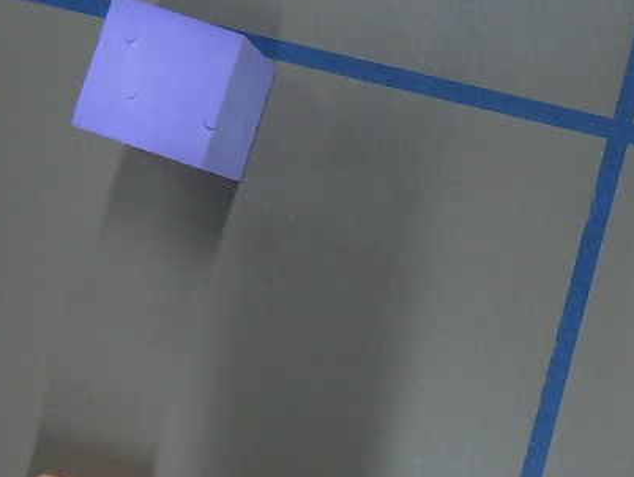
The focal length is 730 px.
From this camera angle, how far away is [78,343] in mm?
386

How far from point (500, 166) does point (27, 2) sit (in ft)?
0.85

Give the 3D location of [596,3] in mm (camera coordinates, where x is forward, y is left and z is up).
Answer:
(347, -138, 116)

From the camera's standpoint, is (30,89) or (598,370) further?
(30,89)

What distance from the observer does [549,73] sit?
0.35 meters

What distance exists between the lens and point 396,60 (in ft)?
1.19

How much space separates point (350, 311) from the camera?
1.195 ft

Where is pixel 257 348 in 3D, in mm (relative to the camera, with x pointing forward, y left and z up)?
(371, 29, -55)

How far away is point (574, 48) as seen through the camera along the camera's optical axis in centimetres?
34.9

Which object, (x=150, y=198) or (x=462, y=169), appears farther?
(x=150, y=198)

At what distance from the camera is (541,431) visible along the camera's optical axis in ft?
1.14

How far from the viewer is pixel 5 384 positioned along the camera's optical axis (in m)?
0.39

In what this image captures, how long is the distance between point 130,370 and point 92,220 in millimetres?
79

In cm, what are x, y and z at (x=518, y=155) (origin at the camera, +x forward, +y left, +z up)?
(35.2, -9.9, 4.1)

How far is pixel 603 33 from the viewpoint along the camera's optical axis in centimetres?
34.7

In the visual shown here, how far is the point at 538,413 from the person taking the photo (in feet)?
1.14

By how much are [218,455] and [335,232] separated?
127 millimetres

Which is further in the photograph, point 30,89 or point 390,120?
point 30,89

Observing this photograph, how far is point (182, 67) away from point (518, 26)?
6.46 inches

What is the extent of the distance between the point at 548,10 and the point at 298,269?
0.18 meters

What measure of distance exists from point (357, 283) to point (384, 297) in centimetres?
1.5
